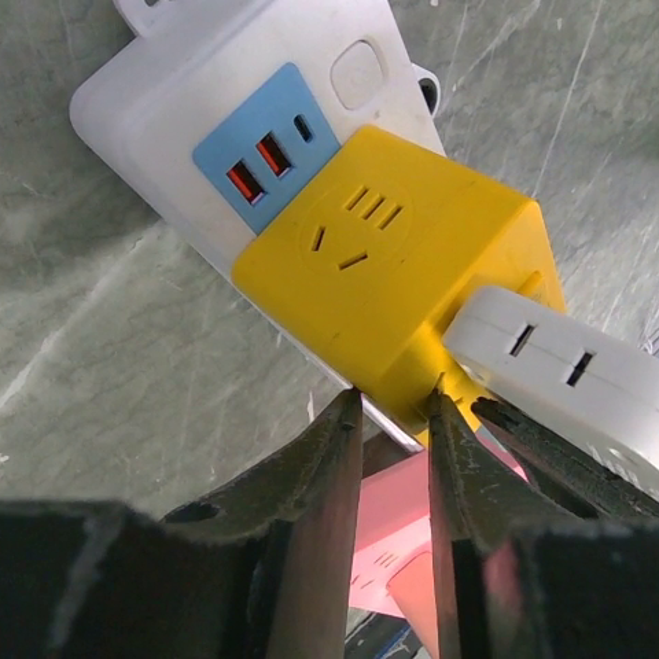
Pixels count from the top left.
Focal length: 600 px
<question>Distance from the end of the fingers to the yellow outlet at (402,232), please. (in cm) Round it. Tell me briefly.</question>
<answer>Something like 4 centimeters.</answer>
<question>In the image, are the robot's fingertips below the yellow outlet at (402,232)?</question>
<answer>Yes.</answer>
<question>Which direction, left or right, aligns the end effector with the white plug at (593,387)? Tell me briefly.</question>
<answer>The white plug at (593,387)? right.</answer>
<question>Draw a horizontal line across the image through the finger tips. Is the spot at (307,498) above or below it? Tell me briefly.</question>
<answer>In the image, the spot at (307,498) is below the finger tips.</answer>
